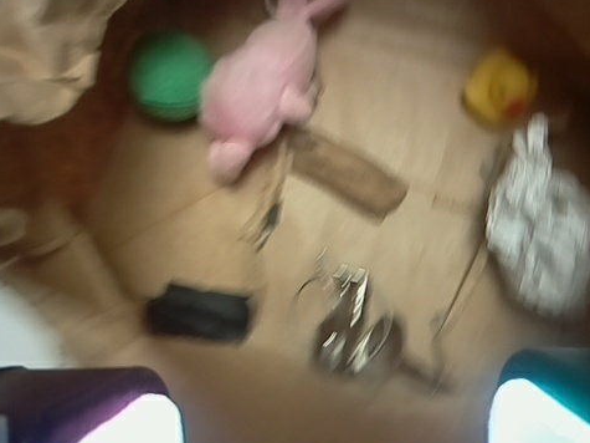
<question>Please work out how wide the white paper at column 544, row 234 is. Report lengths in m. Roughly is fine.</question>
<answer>Close to 0.05 meters.</answer>
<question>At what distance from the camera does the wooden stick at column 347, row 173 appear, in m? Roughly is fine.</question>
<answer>Looks like 0.20 meters.</answer>
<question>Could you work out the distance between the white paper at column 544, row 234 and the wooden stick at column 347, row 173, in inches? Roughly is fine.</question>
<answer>That's roughly 4 inches.</answer>
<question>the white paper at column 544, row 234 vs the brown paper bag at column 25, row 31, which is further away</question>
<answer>That would be the white paper.</answer>
